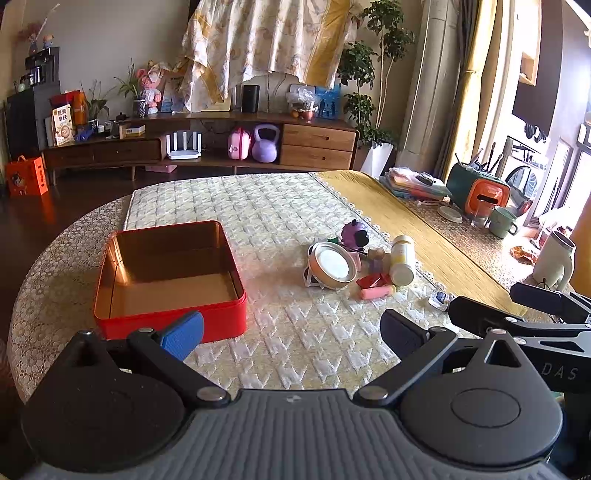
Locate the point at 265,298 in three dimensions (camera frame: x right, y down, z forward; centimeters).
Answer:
(-3.7, 7.3, 38.2)

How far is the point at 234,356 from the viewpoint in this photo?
29.9cm

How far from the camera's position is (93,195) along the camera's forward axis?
153.6 cm

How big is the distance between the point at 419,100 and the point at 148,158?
1.933 metres

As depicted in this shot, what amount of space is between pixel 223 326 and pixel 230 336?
0.023 m

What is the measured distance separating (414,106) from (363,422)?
2082 millimetres

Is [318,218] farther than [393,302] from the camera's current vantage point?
Yes

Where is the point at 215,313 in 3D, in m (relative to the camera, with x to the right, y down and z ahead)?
(-0.082, 0.072, 0.284)

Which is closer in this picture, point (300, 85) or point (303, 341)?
point (303, 341)

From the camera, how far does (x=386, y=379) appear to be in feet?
0.211

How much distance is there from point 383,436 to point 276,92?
7.051 ft

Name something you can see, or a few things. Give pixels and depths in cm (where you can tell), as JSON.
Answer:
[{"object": "white jug", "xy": [554, 259]}, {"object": "open red tin box", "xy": [111, 259], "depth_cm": 34.5}, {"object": "purple round toy", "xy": [355, 232], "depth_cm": 47.7}, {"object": "round metal tin", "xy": [332, 264], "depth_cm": 41.6}, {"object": "yellow runner", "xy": [414, 218], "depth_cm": 66.6}, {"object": "pink stick", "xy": [375, 292], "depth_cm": 39.9}]

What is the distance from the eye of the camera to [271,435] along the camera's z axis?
4.5 cm

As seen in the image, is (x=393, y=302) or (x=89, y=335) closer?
(x=89, y=335)

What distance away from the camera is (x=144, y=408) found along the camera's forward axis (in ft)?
0.162

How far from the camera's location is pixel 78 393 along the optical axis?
47 millimetres

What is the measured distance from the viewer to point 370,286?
0.408 meters

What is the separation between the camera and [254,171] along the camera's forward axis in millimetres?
1931
